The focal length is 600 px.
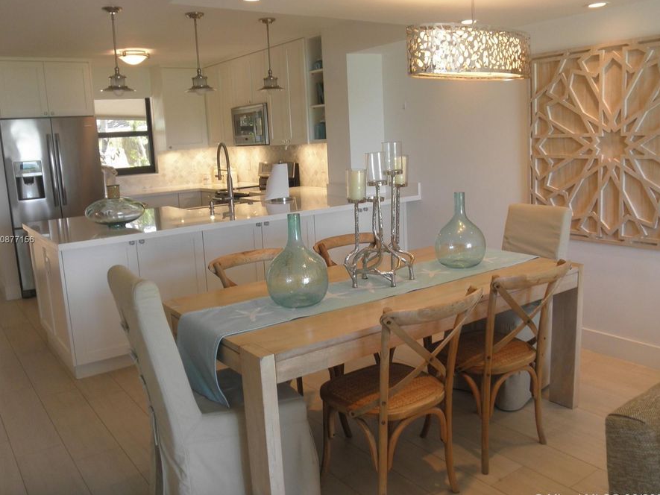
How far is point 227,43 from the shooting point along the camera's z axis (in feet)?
19.4

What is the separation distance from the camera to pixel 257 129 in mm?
6556

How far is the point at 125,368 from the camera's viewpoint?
3964mm

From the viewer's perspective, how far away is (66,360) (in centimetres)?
395

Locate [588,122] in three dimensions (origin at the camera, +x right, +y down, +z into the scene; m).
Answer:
(1.55, -0.75, 3.63)

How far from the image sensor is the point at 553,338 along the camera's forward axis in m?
3.14

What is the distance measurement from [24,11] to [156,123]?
3276 mm

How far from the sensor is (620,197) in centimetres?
357

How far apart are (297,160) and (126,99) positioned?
237 centimetres

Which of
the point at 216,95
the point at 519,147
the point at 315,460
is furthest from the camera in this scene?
the point at 216,95

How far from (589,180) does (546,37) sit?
95cm

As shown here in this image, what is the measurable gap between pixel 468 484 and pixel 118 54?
4901 mm

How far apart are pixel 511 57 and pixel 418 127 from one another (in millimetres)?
2407

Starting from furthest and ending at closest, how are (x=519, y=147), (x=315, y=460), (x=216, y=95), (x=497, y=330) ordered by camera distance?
(x=216, y=95)
(x=519, y=147)
(x=497, y=330)
(x=315, y=460)

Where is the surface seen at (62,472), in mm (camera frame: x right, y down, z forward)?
(-1212, 1017, 2728)

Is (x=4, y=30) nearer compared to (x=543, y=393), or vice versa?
(x=543, y=393)

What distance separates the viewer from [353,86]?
16.7ft

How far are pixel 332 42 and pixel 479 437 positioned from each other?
11.9 ft

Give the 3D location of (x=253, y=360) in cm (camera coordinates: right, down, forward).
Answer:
(-25, 37, 197)

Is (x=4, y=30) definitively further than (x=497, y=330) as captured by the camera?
Yes

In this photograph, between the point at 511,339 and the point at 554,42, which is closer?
the point at 511,339

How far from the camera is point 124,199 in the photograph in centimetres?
407

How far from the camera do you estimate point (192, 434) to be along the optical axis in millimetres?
2090
